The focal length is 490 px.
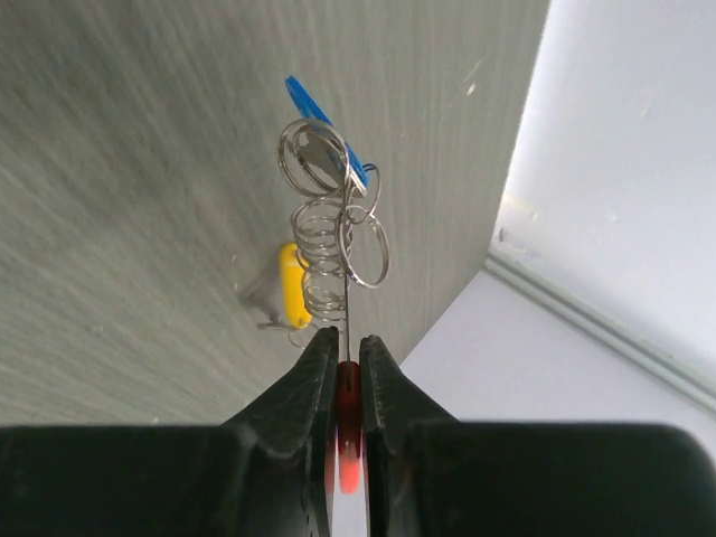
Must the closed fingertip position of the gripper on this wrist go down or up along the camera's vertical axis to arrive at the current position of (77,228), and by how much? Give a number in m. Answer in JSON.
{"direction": "up", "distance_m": 0.034}

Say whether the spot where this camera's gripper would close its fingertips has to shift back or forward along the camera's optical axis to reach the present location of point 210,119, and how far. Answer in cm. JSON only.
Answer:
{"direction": "forward", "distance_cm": 3.7}

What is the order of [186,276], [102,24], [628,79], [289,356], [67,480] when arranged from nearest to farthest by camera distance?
[67,480] < [102,24] < [186,276] < [289,356] < [628,79]

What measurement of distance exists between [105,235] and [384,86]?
6.52 inches

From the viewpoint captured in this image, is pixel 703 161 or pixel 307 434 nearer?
pixel 307 434

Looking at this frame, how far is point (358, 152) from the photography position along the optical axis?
28.4 cm

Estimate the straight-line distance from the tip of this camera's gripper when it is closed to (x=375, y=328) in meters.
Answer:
0.349

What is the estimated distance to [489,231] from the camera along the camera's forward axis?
0.643 metres

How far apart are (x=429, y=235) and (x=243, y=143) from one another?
0.937ft

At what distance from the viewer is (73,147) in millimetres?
150

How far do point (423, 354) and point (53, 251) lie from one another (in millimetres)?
577

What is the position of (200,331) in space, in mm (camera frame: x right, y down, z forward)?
(-84, 34, 259)

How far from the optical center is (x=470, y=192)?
490 mm

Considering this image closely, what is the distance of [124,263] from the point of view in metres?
0.192

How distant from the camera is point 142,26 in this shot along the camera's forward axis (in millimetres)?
147

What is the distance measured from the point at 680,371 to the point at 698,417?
6.1 centimetres

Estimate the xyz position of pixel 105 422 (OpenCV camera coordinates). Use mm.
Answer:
(-126, 77, 238)

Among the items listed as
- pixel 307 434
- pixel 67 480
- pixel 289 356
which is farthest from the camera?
pixel 289 356

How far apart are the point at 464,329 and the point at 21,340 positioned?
0.601 meters

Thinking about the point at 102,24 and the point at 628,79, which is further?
the point at 628,79

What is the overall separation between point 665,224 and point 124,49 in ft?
1.732

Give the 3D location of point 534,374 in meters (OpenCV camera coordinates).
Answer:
(0.243, 0.146, 0.665)

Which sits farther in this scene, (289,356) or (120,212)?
(289,356)

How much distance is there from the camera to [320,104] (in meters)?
0.233

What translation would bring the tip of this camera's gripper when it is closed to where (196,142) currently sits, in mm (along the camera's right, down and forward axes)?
(-59, -69, 38)

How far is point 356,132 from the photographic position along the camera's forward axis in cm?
27.0

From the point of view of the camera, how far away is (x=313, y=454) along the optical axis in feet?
0.205
